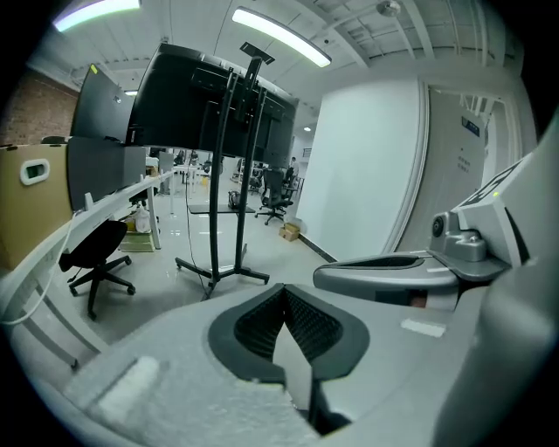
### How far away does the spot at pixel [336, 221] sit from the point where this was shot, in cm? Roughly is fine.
151 cm

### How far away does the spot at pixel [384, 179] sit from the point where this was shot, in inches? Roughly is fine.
41 in

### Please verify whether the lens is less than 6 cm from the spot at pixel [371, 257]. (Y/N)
N

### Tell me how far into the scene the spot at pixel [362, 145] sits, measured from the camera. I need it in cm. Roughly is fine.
118 cm

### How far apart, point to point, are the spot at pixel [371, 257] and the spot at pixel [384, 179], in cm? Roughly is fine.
137 cm

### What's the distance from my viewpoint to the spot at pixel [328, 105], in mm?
1466 mm

